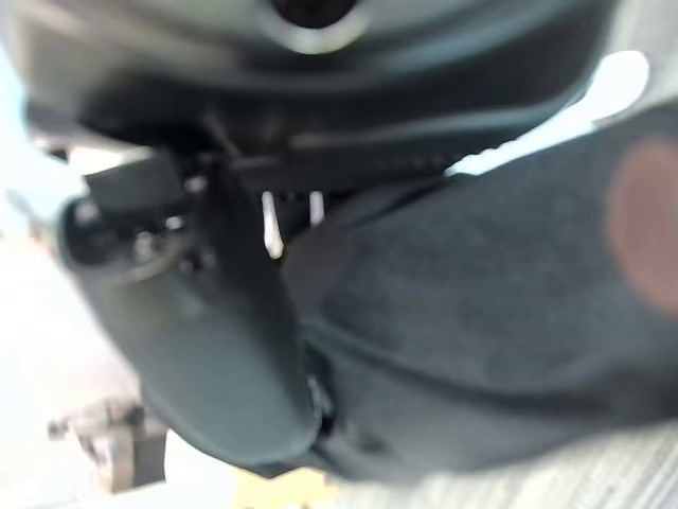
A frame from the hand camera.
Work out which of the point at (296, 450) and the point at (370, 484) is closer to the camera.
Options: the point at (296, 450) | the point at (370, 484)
the point at (296, 450)
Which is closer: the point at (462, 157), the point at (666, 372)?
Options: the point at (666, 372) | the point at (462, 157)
the point at (462, 157)
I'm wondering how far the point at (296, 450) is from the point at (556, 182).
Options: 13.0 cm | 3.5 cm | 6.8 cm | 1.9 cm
13.0 cm
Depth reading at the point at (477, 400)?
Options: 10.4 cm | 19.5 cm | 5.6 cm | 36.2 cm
10.4 cm
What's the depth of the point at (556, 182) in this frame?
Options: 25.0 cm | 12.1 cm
12.1 cm
